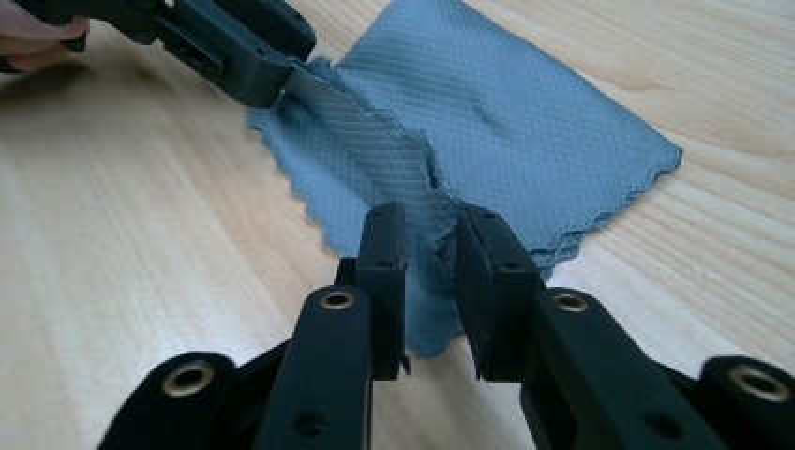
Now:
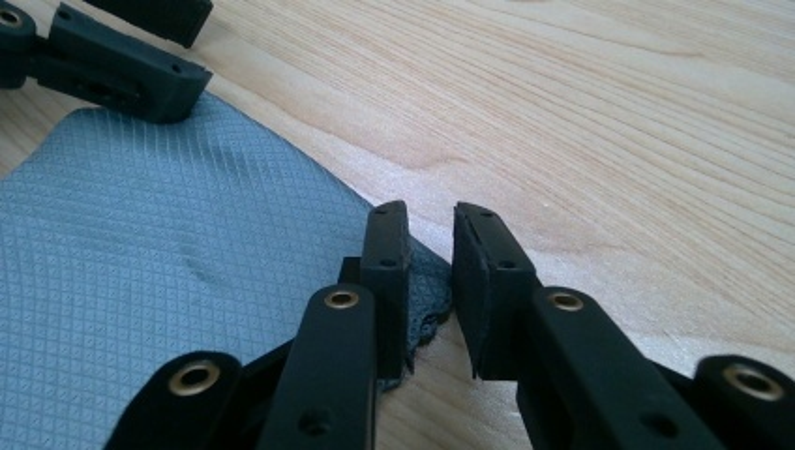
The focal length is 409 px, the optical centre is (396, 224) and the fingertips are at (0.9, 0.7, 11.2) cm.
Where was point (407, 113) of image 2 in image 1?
[622, 55]
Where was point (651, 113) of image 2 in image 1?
out of view
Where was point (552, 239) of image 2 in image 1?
[749, 144]
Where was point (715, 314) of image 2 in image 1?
out of view
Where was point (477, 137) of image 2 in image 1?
[681, 76]
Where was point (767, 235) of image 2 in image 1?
out of view
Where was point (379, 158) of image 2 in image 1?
[601, 81]
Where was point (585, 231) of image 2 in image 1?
[778, 143]
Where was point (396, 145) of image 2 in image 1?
[614, 74]
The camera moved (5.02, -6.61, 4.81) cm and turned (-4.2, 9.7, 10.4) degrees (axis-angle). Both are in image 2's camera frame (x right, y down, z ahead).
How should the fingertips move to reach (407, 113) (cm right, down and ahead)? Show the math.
In image 1: (622, 55)
Lens distortion: small
Corrected for the turn = (622, 55) rotated by (4.2, -9.7, -10.4) degrees = (511, 1)
Disparity in y = 1 - 113 = -112 px
Pixels from centre = 1 - 224 = -223 px
Depth = (focal length · move down - pixels from centre · move ahead) / disparity = (409 · (-6.61) - (-223) · 4.81) / (-112) = (-2703.49 - (-1072.63)) / (-112) = -1630.86 / (-112) = 14.6 cm
Right of the camera = (x - centre x) · depth / focal length = (407 - 396) · 14.6 / 409 = 0.4 cm
Down from the camera = (y - centre y) · depth / focal length = (113 - 224) · 14.6 / 409 = -4.0 cm
Offset = (right, down, depth) - fingertips = (0.4, -4.0, 14.6) - (0.9, 0.7, 11.2) = (-0.5, -4.7, 3.4) cm
Is that point where the fingertips would close? no
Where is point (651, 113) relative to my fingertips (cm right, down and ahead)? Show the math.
In image 1: out of view, so can't triangulate
Depth ≈ 14.1 cm
Right of the camera = (x - centre x) · depth / focal length = (651 - 396) · 14.1 / 409 = 8.8 cm
Down from the camera = (y - centre y) · depth / focal length = (113 - 224) · 14.1 / 409 = -3.8 cm
Offset = (right, down, depth) - fingertips = (8.8, -3.8, 14.1) - (0.9, 0.7, 11.2) = (7.9, -4.5, 2.9) cm
Is that point where the fingertips would close? no
